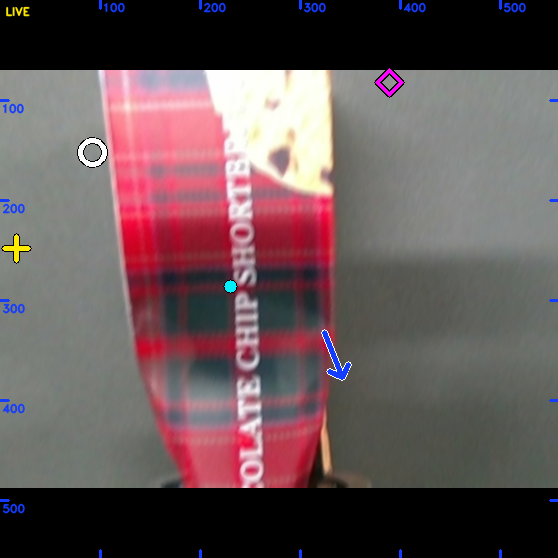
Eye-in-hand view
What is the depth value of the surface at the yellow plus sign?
The camera is 187mm from the surface at the yellow plus sign.
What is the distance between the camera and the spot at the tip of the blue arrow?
Looks like 193mm.
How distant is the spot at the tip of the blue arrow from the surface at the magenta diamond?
Around 107mm.
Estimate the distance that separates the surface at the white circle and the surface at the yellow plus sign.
Best guess: 44mm.
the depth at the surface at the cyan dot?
Approximately 89mm.
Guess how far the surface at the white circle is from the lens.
Around 180mm.
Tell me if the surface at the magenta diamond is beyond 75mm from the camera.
yes
